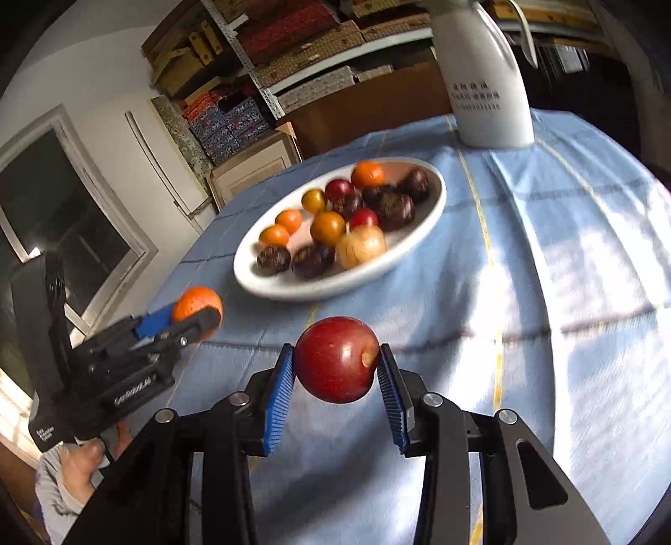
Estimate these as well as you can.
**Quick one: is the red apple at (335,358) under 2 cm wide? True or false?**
false

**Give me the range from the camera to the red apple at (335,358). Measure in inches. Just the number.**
4.1

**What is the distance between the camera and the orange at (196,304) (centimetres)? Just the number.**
17.5

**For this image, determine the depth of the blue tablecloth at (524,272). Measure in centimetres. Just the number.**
15.8

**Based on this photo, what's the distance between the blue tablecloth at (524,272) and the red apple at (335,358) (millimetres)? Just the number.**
158

